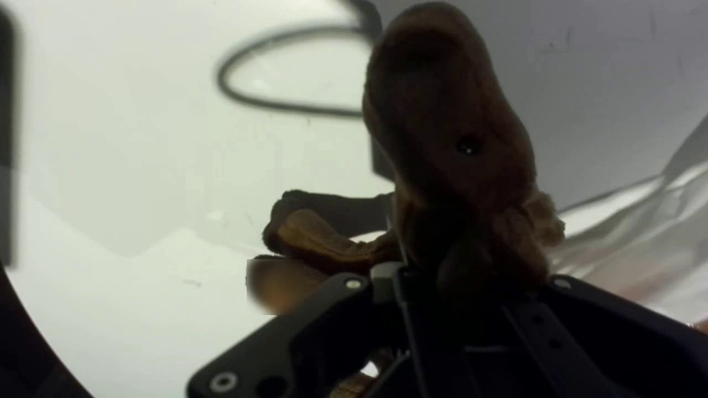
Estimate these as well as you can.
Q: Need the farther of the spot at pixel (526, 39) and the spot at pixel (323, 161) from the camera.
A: I'd go with the spot at pixel (323, 161).
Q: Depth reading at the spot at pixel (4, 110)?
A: I'd estimate 235 millimeters.
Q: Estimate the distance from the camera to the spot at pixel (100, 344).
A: Depth: 378 millimeters.
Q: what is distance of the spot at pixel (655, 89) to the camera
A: Somewhere near 188 millimeters.
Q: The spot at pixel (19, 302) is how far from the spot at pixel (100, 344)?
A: roughly 75 millimeters
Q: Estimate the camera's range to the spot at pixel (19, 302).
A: Approximately 351 millimeters.
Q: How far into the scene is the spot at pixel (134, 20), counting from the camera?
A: It's roughly 196 millimeters from the lens.
